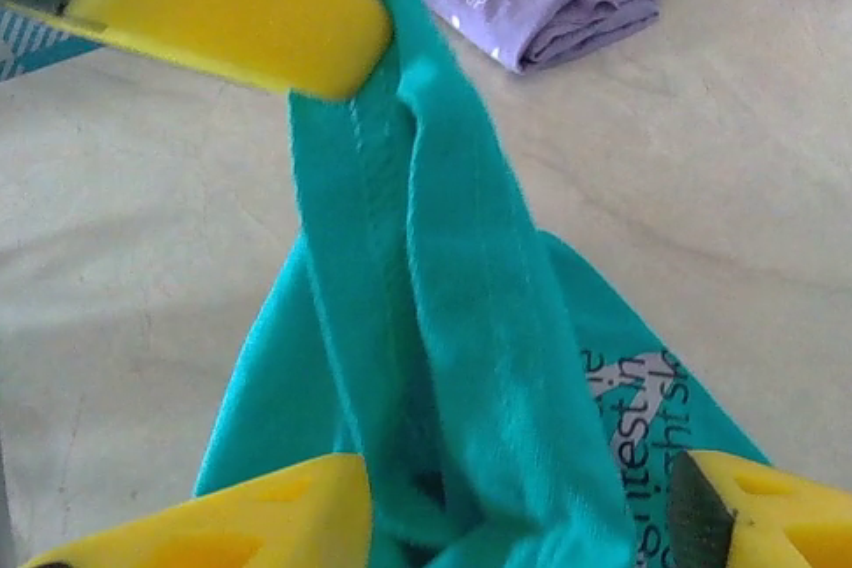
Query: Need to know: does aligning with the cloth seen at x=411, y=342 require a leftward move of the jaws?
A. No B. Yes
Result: B. Yes
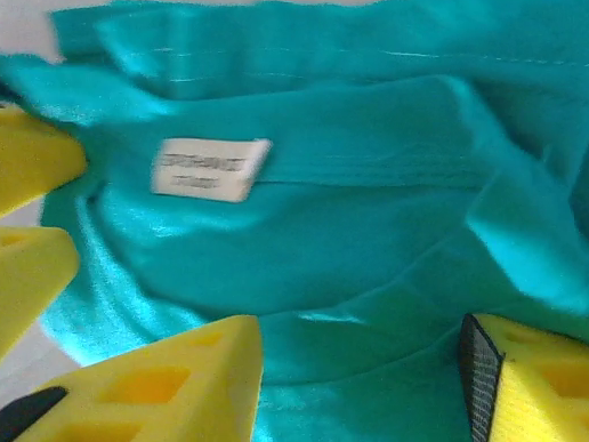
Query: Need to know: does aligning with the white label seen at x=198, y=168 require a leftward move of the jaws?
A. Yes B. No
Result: A. Yes
